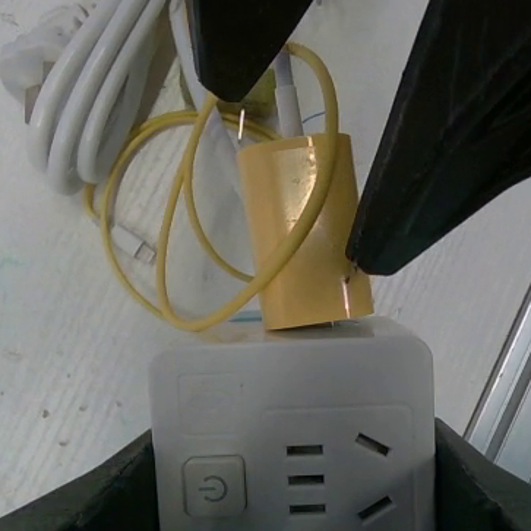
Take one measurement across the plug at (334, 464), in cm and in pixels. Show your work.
Actual span: about 5.7 cm
Opposite edges: (157, 473), (434, 460)
Apparent span = sqrt((434 - 157)^2 + (473 - 460)^2) = 277 px
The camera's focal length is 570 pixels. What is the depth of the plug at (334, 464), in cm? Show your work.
Depth = focal length * actual span / apparent span = 570 * 5.7 / 277 = 11.7 cm
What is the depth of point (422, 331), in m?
0.282
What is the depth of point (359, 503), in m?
0.119
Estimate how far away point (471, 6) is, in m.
0.060
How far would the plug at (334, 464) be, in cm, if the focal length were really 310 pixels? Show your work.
Depth = focal length * actual span / apparent span = 310 * 5.7 / 277 = 6.4 cm
